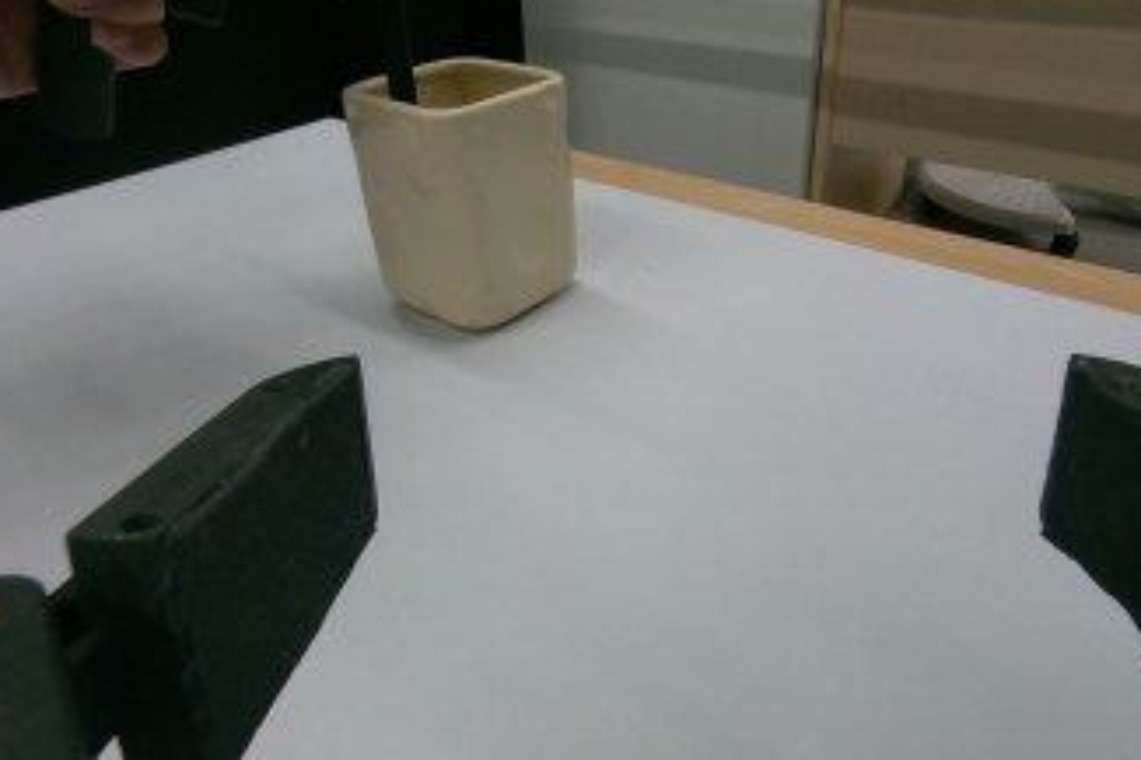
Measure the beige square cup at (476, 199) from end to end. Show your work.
Physical size ≈ 13.3 cm
Opposite edges: (445, 60), (503, 320)
Size in the image = √((503 − 445)² + (320 − 60)²) = 266 px
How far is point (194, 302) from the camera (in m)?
0.394
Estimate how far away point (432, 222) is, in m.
0.328
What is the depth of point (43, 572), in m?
0.240
